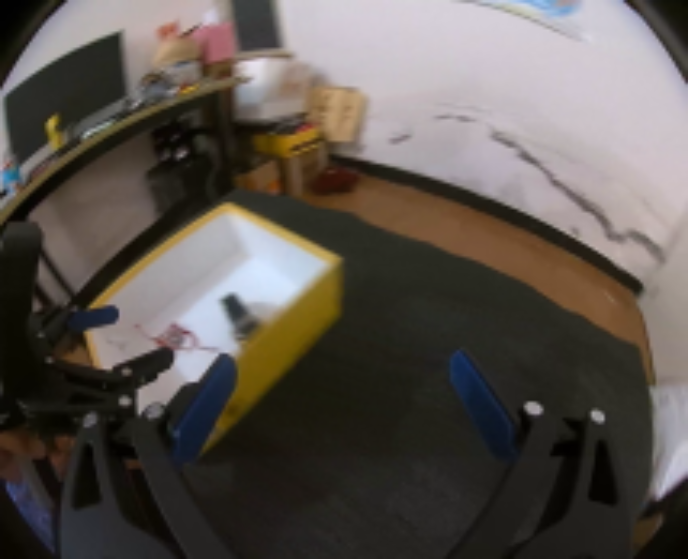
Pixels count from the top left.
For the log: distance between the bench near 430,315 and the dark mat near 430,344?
The distance is about 5.0 centimeters.
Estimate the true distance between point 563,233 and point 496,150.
I'd say 64.5 centimeters.
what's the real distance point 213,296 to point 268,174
Just about 98.1 centimeters.
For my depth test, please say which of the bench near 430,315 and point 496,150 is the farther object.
Point 496,150 is the farther one.
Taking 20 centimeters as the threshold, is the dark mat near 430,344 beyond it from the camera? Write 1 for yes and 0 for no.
1
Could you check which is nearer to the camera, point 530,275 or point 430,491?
Point 430,491 is closest.
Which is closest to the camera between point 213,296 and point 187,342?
Point 187,342.
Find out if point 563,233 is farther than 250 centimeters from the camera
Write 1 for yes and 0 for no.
0
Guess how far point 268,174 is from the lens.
About 119.3 centimeters from the camera.
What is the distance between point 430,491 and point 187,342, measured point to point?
38.5 centimeters or so.
